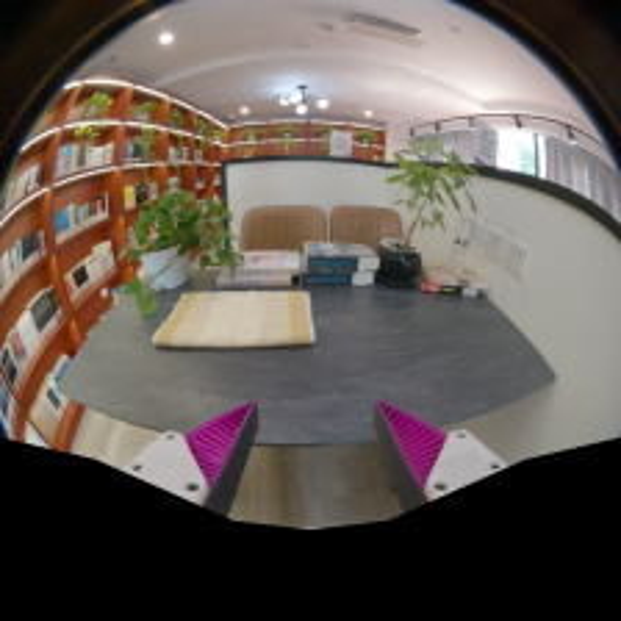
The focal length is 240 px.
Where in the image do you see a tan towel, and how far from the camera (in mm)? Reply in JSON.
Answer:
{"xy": [237, 320], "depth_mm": 512}

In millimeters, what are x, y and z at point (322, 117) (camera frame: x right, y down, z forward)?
(241, -3864, 3727)

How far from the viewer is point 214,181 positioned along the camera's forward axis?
12.371 ft

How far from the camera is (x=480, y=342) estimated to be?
1.539 feet

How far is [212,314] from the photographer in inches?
20.78

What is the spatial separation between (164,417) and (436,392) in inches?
17.54

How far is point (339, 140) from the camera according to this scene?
4.705 feet

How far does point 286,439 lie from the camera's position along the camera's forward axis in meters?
0.294

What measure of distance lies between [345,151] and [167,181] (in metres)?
1.983

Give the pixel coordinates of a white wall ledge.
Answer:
(541, 292)

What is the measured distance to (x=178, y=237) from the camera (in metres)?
0.580

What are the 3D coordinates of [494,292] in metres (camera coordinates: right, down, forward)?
(0.611, -0.057, 0.632)

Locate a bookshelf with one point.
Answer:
(70, 209)

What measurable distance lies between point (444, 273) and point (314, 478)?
0.959 metres

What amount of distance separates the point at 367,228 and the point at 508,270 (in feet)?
2.685

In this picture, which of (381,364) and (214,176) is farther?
(214,176)

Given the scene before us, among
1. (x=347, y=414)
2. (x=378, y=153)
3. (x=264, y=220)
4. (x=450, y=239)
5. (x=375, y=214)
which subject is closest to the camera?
(x=347, y=414)

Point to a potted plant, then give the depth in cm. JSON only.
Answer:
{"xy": [184, 228], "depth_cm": 57.5}

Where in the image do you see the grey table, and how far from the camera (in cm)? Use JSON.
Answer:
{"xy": [361, 375], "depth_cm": 39.8}

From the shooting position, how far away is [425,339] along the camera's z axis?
1.582 ft

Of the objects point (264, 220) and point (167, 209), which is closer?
point (167, 209)

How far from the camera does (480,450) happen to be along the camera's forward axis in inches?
2.81
